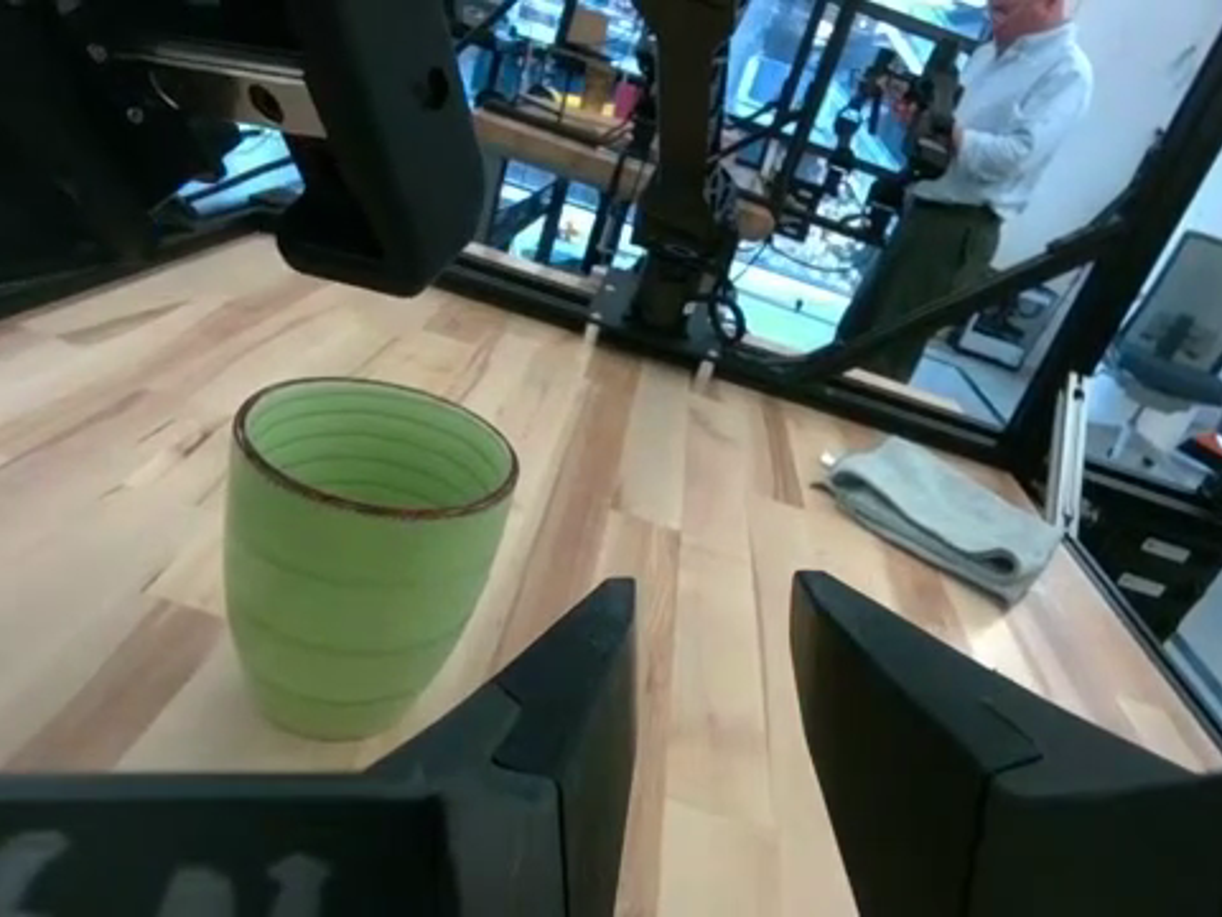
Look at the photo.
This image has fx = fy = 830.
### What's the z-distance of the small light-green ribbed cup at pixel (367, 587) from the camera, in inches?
9.4

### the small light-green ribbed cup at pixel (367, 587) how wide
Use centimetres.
8.0

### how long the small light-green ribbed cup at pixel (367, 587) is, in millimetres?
120

